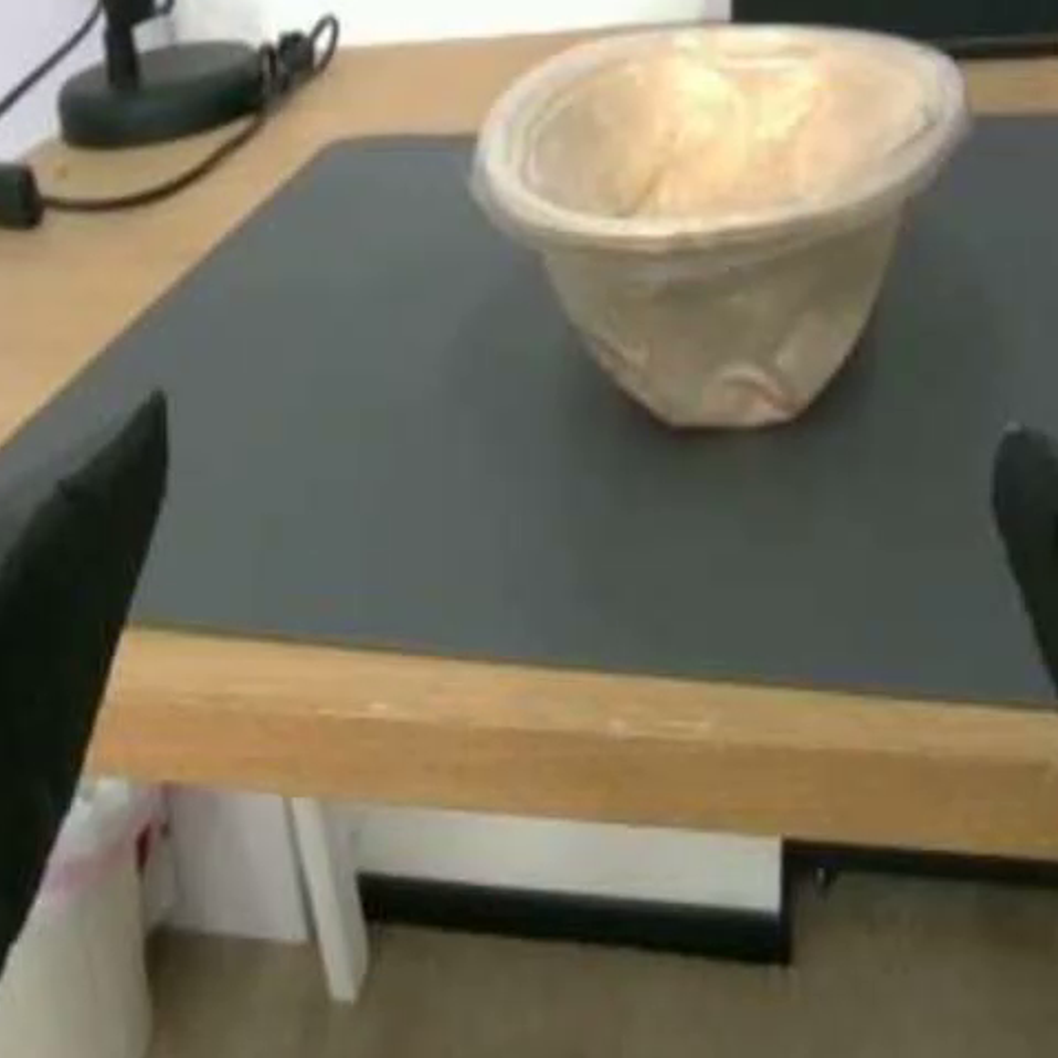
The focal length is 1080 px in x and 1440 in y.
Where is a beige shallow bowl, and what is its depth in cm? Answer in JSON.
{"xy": [712, 182], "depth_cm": 40.7}
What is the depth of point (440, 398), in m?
0.384
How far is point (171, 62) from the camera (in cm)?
75.5
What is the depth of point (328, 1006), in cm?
123.8
